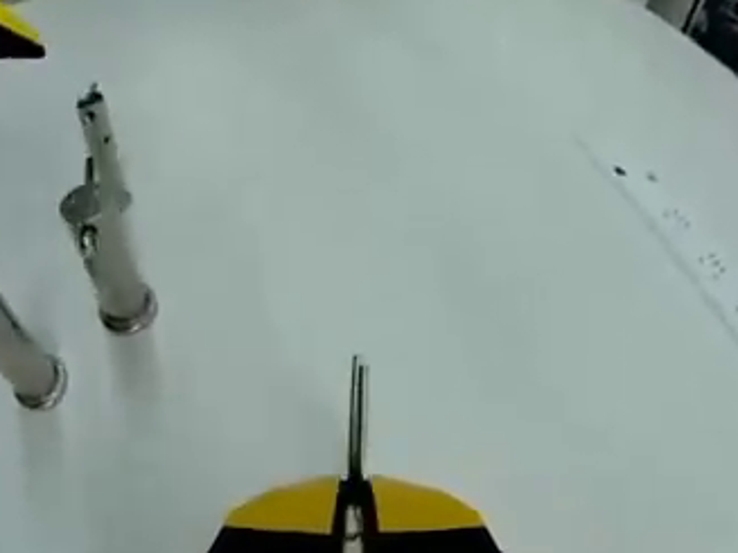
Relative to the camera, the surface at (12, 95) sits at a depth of 268 millimeters.
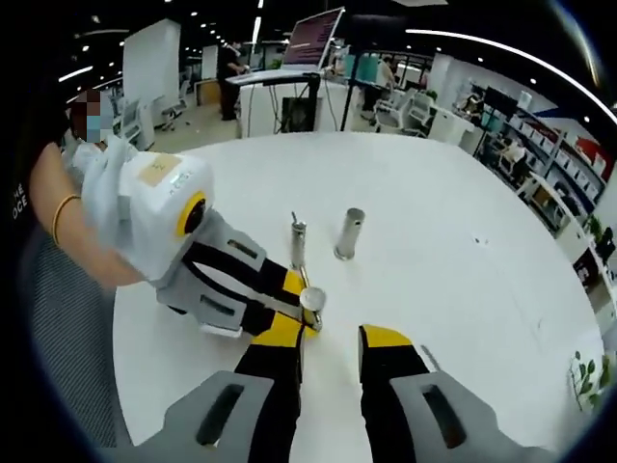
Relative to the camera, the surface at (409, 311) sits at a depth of 206 millimeters.
